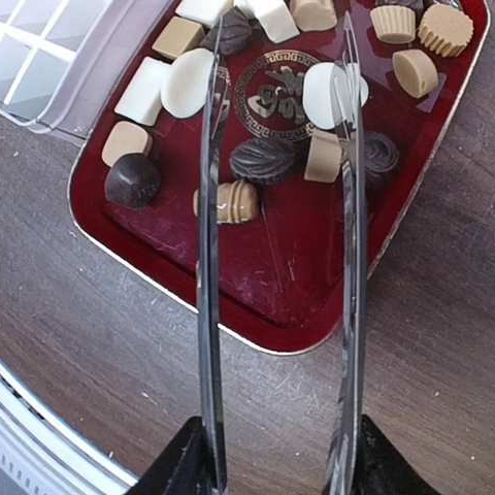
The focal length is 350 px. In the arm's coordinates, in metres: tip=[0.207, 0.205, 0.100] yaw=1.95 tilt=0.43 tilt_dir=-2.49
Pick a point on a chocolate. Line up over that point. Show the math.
Chocolate: at (134, 179)
Spot straight below the gripper: (296, 359)
Error right in the image ~ -0.075 m
Error up in the image ~ 0.087 m
Image right, in the arm's axes = (cos(yaw), sin(yaw)) = (cos(1.95), sin(1.95)) = (-0.370, 0.929)
Image up, in the arm's axes = (-sin(yaw), cos(yaw)) = (-0.929, -0.370)
Move = error right * image right + error up * image up = -0.075 * (-0.370, 0.929) + 0.087 * (-0.929, -0.370) = (-0.053, -0.102) m
Target = tip + move = (0.207, 0.205) + (-0.053, -0.102) = (0.154, 0.103) m
Distance to move = sqrt((-0.053)**2 + (-0.102)**2) = 0.115 m
Lined up to begin with (within 0.02 m)? 0.115 >= 0.02, so no
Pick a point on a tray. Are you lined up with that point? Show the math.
Tray: at (281, 258)
Spot straight below the gripper: (296, 359)
Error right in the image ~ -0.008 m
Error up in the image ~ 0.047 m
Image right, in the arm's axes = (cos(yaw), sin(yaw)) = (cos(1.95), sin(1.95)) = (-0.370, 0.929)
Image up, in the arm's axes = (-sin(yaw), cos(yaw)) = (-0.929, -0.370)
Move = error right * image right + error up * image up = -0.008 * (-0.370, 0.929) + 0.047 * (-0.929, -0.370) = (-0.041, -0.025) m
Target = tip + move = (0.207, 0.205) + (-0.041, -0.025) = (0.166, 0.180) m
Distance to move = sqrt((-0.041)**2 + (-0.025)**2) = 0.048 m
Lined up (within 0.02 m)? 0.048 >= 0.02, so no
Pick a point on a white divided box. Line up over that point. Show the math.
White divided box: at (19, 52)
Spot straight below the gripper: (296, 359)
Error right in the image ~ -0.171 m
Error up in the image ~ 0.184 m
Image right, in the arm's axes = (cos(yaw), sin(yaw)) = (cos(1.95), sin(1.95)) = (-0.370, 0.929)
Image up, in the arm's axes = (-sin(yaw), cos(yaw)) = (-0.929, -0.370)
Move = error right * image right + error up * image up = -0.171 * (-0.370, 0.929) + 0.184 * (-0.929, -0.370) = (-0.108, -0.227) m
Target = tip + move = (0.207, 0.205) + (-0.108, -0.227) = (0.099, -0.022) m
Distance to move = sqrt((-0.108)**2 + (-0.227)**2) = 0.251 m
Lined up to begin with (within 0.02 m)? 0.251 >= 0.02, so no
